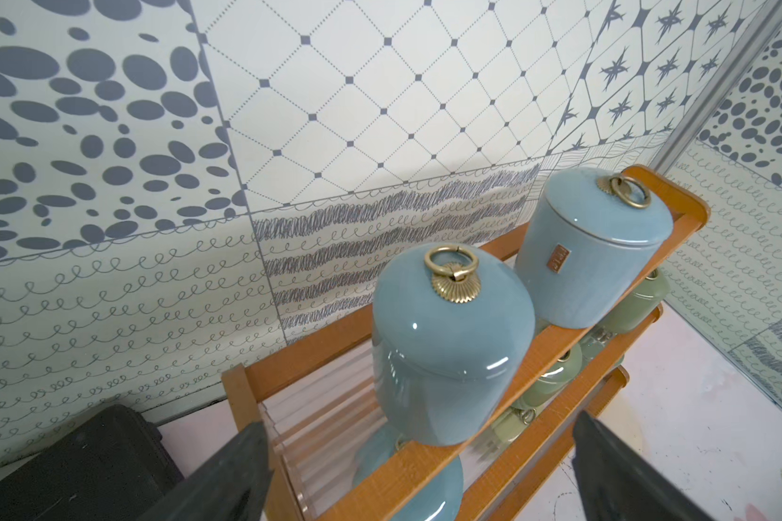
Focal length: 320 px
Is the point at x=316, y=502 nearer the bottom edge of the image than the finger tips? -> Yes.
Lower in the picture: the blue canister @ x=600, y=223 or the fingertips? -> In the picture, the fingertips appear lower than the blue canister @ x=600, y=223.
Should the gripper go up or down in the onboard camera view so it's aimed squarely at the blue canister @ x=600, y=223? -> That's a move up.
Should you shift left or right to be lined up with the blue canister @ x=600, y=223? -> Right, judging by the image.
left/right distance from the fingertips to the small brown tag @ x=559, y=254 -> 8.8 centimeters right, roughly.
